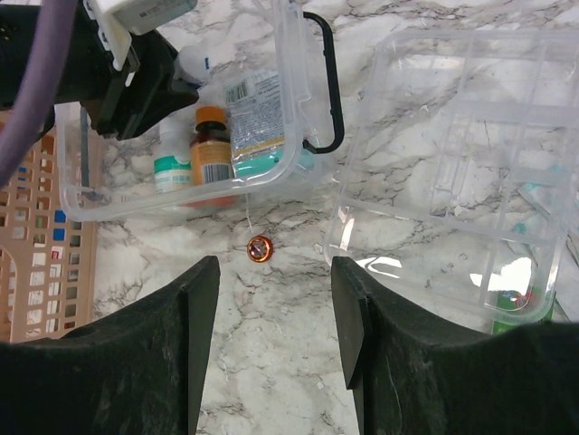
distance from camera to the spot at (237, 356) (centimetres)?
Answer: 35.6 cm.
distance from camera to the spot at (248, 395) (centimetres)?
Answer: 34.8 cm.
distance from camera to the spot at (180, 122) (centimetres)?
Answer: 36.8 cm.
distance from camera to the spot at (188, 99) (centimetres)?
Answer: 31.4 cm.
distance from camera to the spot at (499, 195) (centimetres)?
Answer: 27.4 cm.
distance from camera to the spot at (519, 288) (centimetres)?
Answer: 26.4 cm.
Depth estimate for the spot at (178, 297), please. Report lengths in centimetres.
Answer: 9.8 cm.
